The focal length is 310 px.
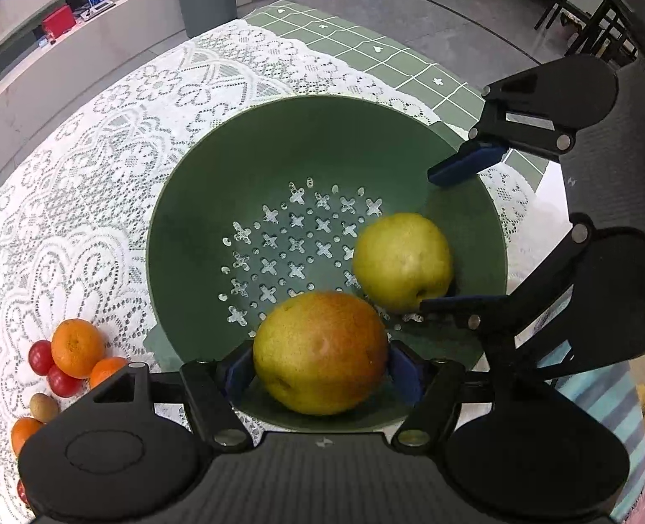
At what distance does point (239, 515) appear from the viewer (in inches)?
1.47

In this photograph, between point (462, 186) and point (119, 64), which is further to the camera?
point (119, 64)

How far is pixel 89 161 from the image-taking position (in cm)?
26.4

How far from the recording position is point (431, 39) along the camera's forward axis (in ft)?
3.681

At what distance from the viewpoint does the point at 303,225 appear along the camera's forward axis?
0.791 ft

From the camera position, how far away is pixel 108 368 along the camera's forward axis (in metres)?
0.156

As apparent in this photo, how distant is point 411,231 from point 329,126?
9.2 centimetres

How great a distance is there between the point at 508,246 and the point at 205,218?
250 millimetres

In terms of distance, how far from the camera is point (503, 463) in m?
0.045

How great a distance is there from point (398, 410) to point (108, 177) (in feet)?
1.057

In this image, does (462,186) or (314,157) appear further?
(314,157)

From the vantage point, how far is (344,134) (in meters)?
0.206

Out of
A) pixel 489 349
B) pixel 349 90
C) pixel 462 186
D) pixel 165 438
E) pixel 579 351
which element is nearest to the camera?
pixel 165 438

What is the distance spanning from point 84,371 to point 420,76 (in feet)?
1.504

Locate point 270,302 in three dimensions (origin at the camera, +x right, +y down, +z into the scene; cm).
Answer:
(-3.7, 2.8, 21.6)

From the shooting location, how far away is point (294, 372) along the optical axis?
0.110m

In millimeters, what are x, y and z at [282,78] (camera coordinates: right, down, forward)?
(-45, -211, 314)

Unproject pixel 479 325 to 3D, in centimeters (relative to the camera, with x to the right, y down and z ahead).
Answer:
(6.9, 2.7, 12.3)

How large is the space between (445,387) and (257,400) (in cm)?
8.1

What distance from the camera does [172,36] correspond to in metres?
1.057

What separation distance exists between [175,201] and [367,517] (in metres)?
0.172

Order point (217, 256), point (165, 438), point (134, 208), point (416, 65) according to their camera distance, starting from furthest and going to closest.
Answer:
point (416, 65) → point (134, 208) → point (217, 256) → point (165, 438)

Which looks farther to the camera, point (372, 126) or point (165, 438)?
point (372, 126)
